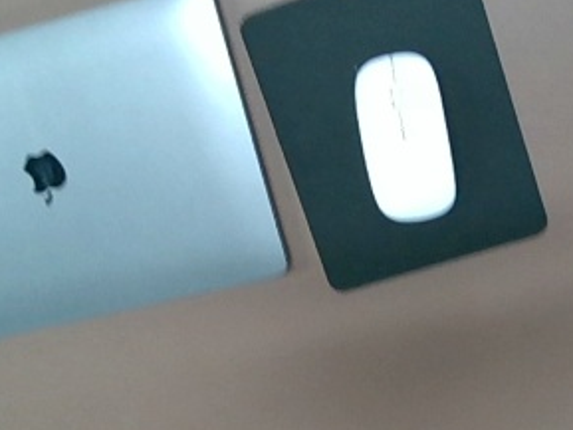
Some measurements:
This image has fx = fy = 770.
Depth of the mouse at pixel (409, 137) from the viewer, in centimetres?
51.4 centimetres
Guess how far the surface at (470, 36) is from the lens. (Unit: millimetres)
505 millimetres
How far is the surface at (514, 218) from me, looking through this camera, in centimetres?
52.4 centimetres
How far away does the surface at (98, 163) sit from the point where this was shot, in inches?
22.3 inches
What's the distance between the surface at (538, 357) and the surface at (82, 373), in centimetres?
34.7 centimetres
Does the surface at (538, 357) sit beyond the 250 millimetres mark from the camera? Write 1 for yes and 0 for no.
1
